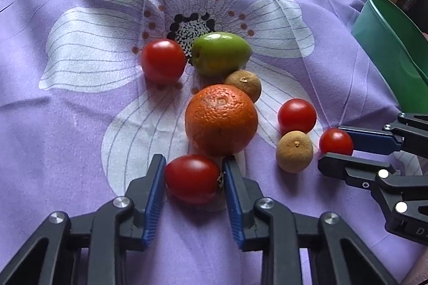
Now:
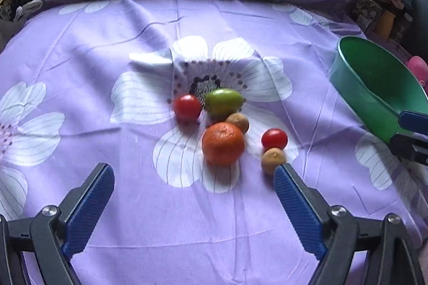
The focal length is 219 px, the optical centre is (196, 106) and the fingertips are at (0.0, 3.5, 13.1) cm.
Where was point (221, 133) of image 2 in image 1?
[219, 101]
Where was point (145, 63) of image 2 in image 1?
out of view
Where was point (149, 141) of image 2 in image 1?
[96, 123]
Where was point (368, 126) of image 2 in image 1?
[402, 107]
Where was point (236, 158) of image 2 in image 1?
[242, 145]
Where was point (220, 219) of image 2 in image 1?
[217, 257]
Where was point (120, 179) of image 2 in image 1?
[46, 201]
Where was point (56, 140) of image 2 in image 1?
out of view
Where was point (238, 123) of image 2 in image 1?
[247, 85]
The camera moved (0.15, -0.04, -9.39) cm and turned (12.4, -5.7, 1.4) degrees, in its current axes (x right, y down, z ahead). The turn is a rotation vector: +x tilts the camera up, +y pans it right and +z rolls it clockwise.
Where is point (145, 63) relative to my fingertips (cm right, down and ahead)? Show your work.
Same point in image 1: out of view, so can't triangulate
Depth ≈ 26.9 cm
Right of the camera ≈ -6.6 cm
Down from the camera ≈ -5.5 cm
Offset = (right, down, depth) − fingertips = (-6.6, -5.5, 26.9) − (0.0, 3.5, 13.1) = (-6.6, -9.0, 13.8) cm
Between the fingers? no
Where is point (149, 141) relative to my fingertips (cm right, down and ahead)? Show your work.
Same point in image 1: (96, 123)
Lens distortion: too large to triangulate
Depth ≈ 20.5 cm
Right of the camera ≈ -4.6 cm
Down from the camera ≈ 3.3 cm
Offset = (right, down, depth) − fingertips = (-4.6, 3.3, 20.5) − (0.0, 3.5, 13.1) = (-4.6, -0.2, 7.4) cm
Between the fingers? no
